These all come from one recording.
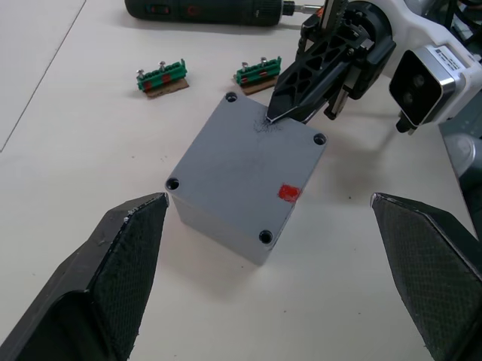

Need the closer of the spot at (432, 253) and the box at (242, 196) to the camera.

The spot at (432, 253)

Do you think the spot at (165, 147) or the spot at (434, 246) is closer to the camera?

The spot at (434, 246)

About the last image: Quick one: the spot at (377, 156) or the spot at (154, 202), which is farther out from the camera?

The spot at (377, 156)

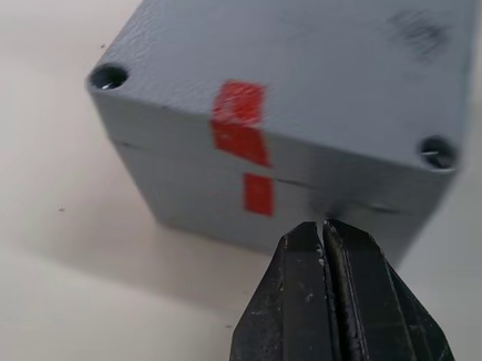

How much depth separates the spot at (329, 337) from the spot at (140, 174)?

Roughly 5.5 cm

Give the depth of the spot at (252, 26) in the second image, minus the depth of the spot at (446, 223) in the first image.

2.8 cm

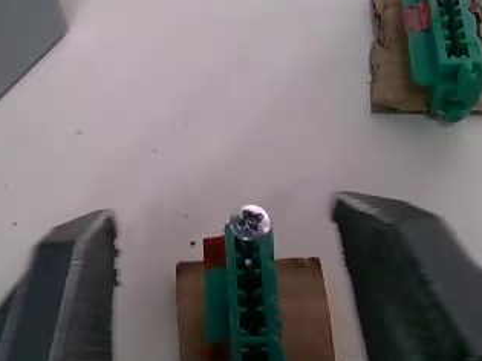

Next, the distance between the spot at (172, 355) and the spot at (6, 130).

Roughly 6.5 cm

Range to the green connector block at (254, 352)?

Roughly 8.9 cm

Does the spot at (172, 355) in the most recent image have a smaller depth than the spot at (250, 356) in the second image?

Nope

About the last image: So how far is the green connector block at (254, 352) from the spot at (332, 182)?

Roughly 4.5 cm

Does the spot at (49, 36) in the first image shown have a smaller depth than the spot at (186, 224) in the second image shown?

Nope

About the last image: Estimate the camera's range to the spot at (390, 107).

Roughly 13.1 cm

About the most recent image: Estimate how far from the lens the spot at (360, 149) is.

Roughly 12.6 cm

